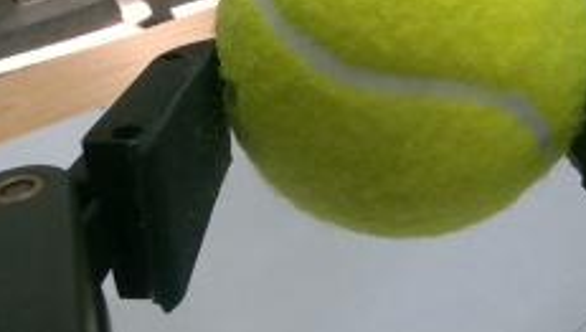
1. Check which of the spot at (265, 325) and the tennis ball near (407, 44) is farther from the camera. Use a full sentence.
Between the spot at (265, 325) and the tennis ball near (407, 44), the one lying at greater depth is the spot at (265, 325).
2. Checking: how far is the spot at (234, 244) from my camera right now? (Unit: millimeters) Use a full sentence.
The spot at (234, 244) lies at roughly 324 millimeters from the camera.
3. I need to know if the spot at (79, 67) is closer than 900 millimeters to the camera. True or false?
True
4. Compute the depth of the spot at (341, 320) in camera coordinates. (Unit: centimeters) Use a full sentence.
In camera coordinates, the spot at (341, 320) has a depth of 28.9 centimeters.
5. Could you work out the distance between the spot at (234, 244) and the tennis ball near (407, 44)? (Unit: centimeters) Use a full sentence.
The distance of the spot at (234, 244) from the tennis ball near (407, 44) is about 27.1 centimeters.
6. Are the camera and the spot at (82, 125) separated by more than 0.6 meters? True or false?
False
